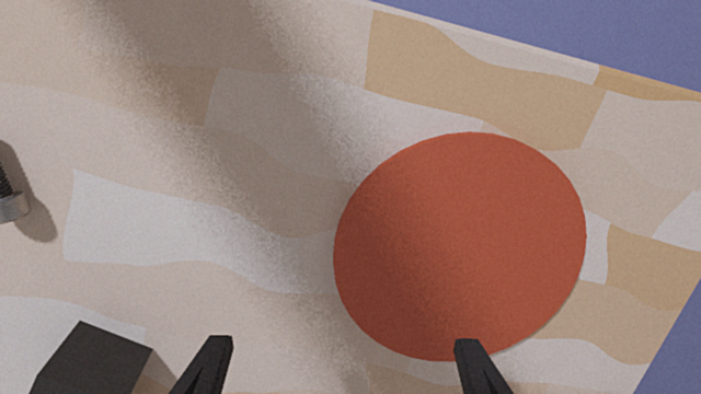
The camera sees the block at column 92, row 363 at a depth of 16.2 centimeters.
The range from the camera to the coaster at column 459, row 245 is 16.8 centimeters.
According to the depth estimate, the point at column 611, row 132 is 16.0 centimeters from the camera.
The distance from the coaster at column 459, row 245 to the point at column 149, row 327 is 12.0 centimeters.
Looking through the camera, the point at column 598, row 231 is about 17.4 centimeters away.
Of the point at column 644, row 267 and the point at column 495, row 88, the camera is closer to the point at column 495, row 88.
